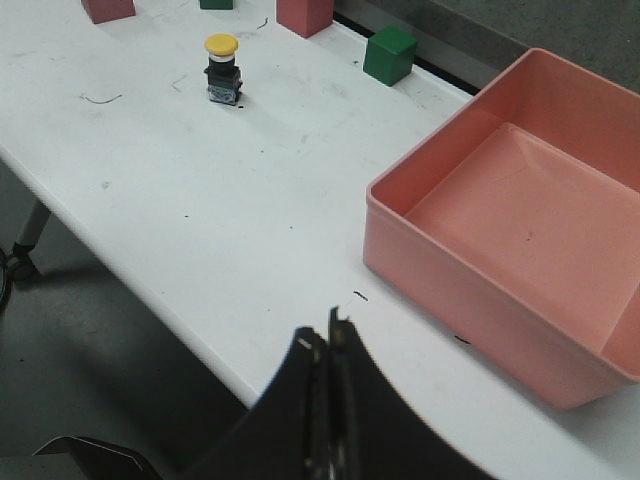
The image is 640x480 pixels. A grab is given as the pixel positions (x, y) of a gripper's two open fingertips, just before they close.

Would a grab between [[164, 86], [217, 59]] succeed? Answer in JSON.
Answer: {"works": false, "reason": "finger_hits_object"}

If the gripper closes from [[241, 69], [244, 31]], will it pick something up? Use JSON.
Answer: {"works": false, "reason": "finger_hits_object"}

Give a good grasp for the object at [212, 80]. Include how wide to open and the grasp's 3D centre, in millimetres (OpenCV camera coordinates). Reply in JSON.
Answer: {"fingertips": [[198, 66], [248, 64]], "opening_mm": 59, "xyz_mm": [-110, -192, 584]}

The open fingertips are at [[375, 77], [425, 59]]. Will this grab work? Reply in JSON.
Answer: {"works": false, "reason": "blocked"}

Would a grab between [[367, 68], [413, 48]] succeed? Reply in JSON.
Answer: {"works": false, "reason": "blocked"}

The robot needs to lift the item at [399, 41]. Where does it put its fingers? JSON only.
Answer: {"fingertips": [[363, 45], [417, 74]]}

